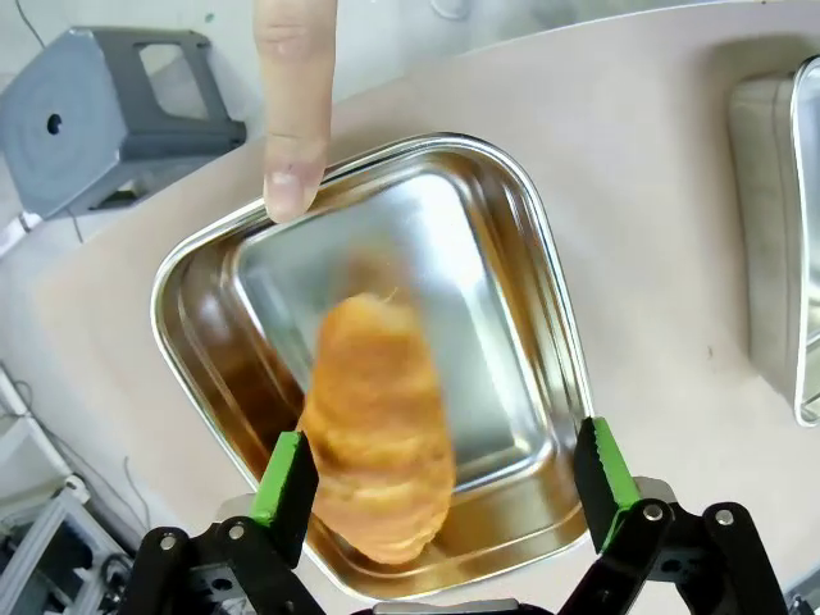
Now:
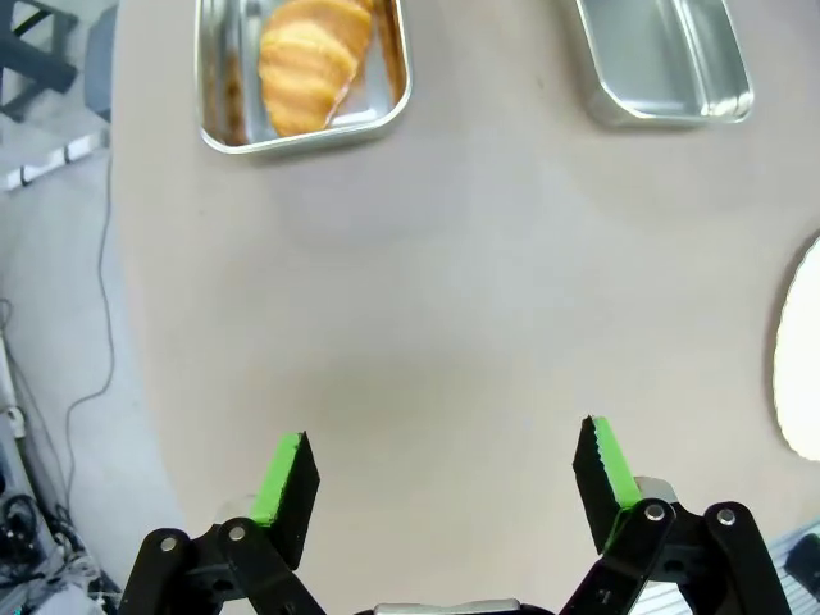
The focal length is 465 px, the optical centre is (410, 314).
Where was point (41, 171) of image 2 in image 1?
[4, 249]
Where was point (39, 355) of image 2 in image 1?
[74, 421]
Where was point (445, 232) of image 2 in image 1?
hidden
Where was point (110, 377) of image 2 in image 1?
hidden
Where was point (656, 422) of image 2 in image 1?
hidden
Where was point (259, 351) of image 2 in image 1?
out of view
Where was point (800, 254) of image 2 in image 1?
out of view
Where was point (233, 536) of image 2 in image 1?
on the gripper
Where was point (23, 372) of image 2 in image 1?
[65, 440]
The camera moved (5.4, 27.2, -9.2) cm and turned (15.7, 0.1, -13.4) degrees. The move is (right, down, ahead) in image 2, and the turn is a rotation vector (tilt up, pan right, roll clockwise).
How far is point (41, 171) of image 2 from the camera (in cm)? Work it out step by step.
In image 1: (4, 249)
Lens distortion: too large to triangulate
Depth: about 114.2 cm
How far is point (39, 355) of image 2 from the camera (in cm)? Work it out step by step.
In image 1: (74, 421)
Lens distortion: too large to triangulate
Depth: about 123.8 cm
